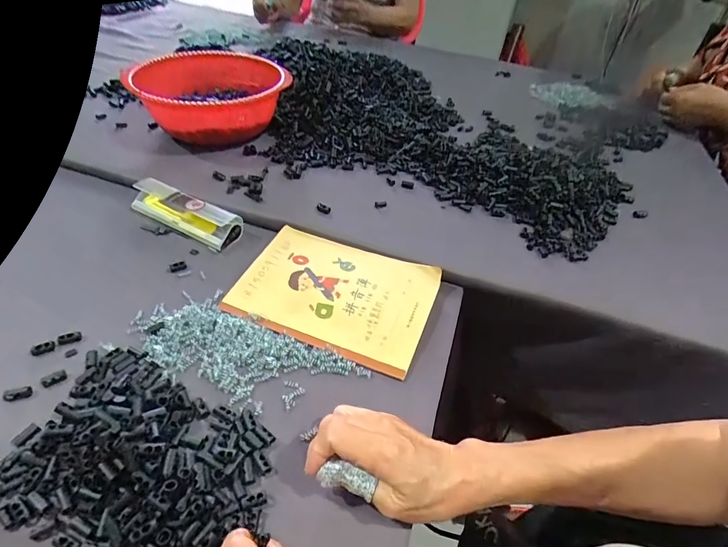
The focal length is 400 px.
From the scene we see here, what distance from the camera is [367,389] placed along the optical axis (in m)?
0.381

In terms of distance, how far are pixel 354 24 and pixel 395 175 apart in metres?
0.765

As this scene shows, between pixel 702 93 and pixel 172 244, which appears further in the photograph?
pixel 702 93

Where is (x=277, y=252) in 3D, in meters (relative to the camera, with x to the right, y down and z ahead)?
(-0.104, -0.025, 0.482)

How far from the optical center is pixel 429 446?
0.971 ft

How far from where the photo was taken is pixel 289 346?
1.303ft

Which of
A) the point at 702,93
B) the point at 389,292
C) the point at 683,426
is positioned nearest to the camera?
the point at 683,426

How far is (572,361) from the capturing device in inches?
20.29

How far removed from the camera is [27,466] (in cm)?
30.5

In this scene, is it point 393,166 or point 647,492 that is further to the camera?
point 393,166

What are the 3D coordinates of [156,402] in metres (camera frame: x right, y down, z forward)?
(-0.174, 0.108, 0.338)

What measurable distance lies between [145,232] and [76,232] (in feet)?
0.316

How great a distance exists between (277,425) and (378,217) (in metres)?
0.323

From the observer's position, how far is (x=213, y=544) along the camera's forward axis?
27.1 centimetres

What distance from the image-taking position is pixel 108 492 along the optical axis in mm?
292

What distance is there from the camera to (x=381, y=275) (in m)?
0.460

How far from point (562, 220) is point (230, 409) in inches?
18.85

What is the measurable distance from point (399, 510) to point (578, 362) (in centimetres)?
34.8

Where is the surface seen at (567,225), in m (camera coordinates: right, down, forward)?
(0.279, -0.066, 0.551)

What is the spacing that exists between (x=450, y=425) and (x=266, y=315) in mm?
501

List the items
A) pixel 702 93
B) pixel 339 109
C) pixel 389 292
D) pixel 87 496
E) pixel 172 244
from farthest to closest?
1. pixel 702 93
2. pixel 339 109
3. pixel 172 244
4. pixel 389 292
5. pixel 87 496

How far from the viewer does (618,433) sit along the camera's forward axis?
32.5 centimetres

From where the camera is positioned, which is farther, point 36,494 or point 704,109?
point 704,109
